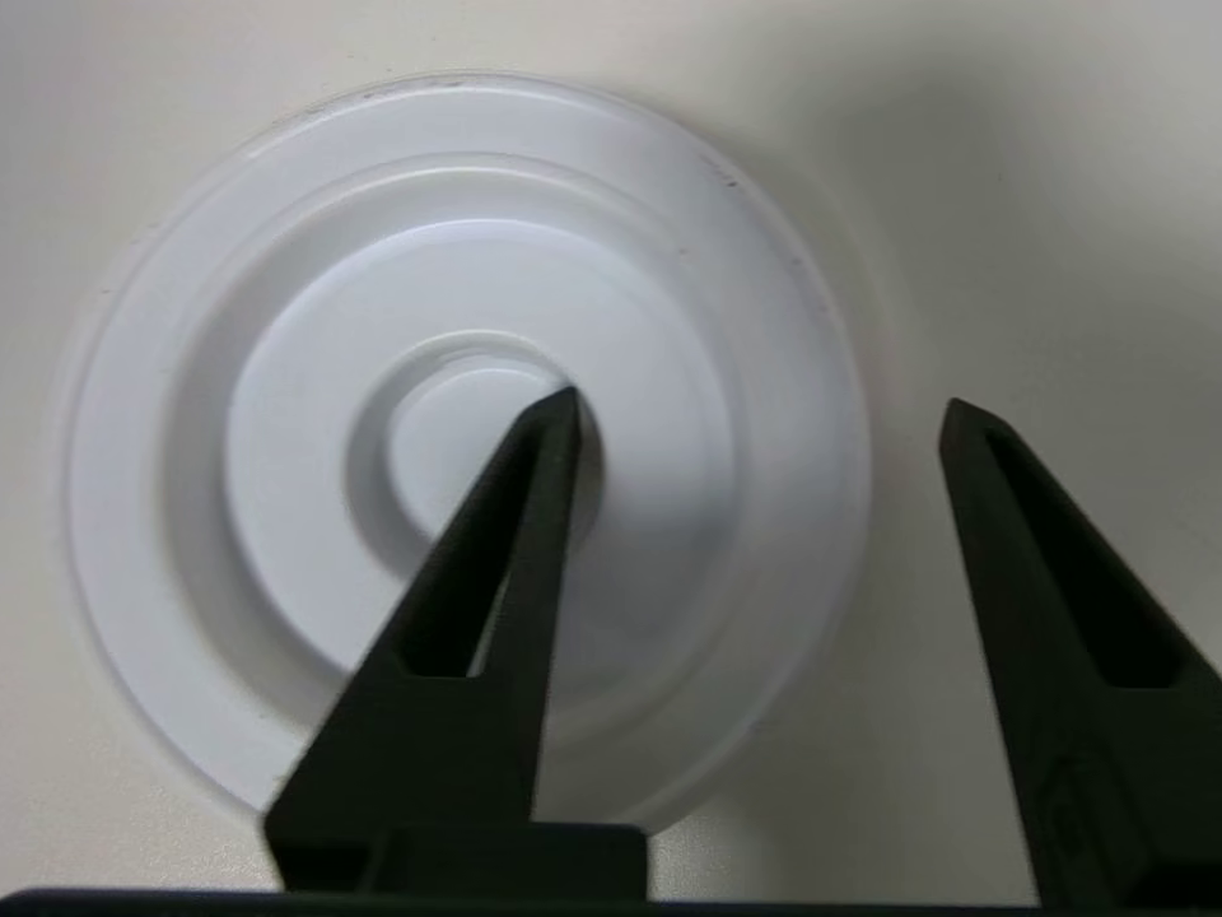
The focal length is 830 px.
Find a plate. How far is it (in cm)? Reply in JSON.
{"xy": [479, 243], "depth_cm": 14.5}
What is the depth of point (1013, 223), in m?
0.15
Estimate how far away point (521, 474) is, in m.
0.12
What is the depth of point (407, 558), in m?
0.14
